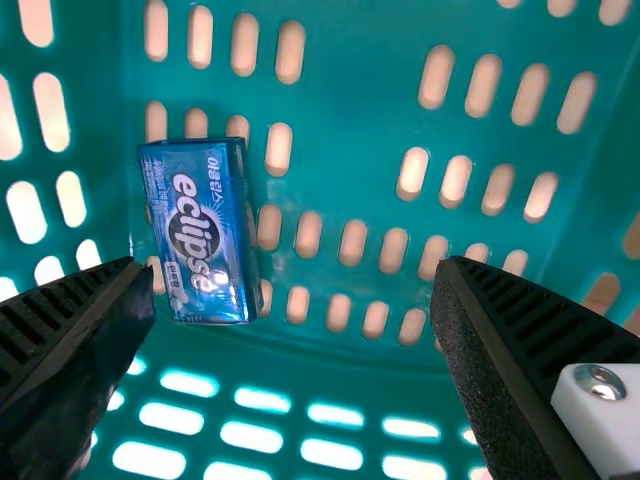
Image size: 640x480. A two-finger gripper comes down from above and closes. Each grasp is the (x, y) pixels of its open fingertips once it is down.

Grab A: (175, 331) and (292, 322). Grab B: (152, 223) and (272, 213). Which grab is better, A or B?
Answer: B

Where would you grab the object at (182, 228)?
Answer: [[147, 229], [280, 225]]

